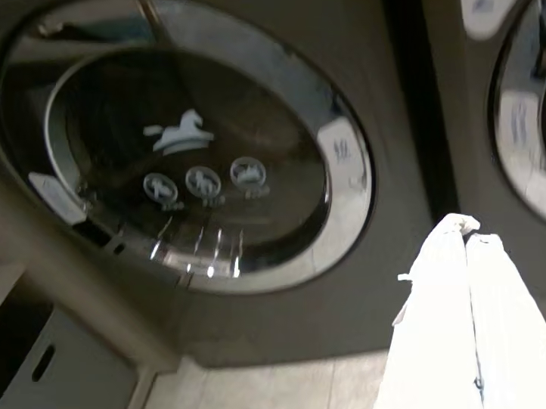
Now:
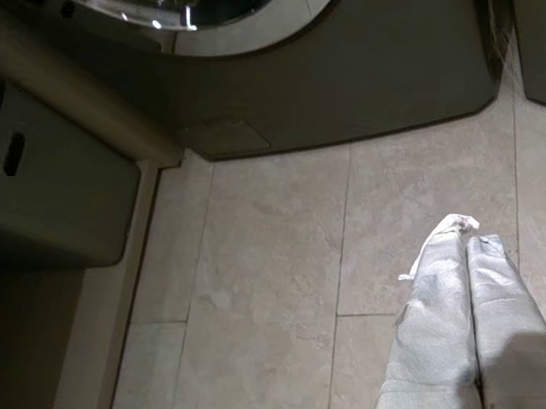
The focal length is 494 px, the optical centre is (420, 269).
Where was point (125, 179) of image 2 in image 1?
[124, 383]
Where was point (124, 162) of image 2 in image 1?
[126, 368]
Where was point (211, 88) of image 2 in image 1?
[227, 313]
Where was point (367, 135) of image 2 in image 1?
[350, 353]
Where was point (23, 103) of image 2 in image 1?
[61, 319]
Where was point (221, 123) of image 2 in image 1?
[227, 340]
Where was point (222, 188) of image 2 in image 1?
[213, 394]
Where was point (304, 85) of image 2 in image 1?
[305, 314]
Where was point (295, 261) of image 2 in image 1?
out of view
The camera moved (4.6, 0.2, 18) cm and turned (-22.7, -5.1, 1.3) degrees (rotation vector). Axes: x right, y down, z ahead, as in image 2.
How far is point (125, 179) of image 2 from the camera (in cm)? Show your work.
Match in image 1: (124, 383)
Lens distortion: small
Without the rotation = (124, 383) rotated by (22.7, 5.1, -1.3) degrees = (185, 190)
Disparity in x = 185 - 125 = 60 px
Pixels from centre = 185 - 420 = -235 px
Depth = (focal length * move right - pixels from centre * move ahead) / disparity = (494 * 4.6 - (-235) * 18) / 60 = (2272.4 - (-4230)) / 60 = 6502.4 / 60 = 108.4 cm
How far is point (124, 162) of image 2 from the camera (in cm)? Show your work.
Match in image 1: (126, 368)
Lens distortion: small
Without the rotation = (126, 368) rotated by (22.7, 5.1, -1.3) degrees = (184, 175)
Disparity in x = 184 - 124 = 60 px
Pixels from centre = 184 - 420 = -236 px
Depth = (focal length * move right - pixels from centre * move ahead) / disparity = (494 * 4.6 - (-236) * 18) / 60 = (2272.4 - (-4248)) / 60 = 6520.4 / 60 = 108.7 cm
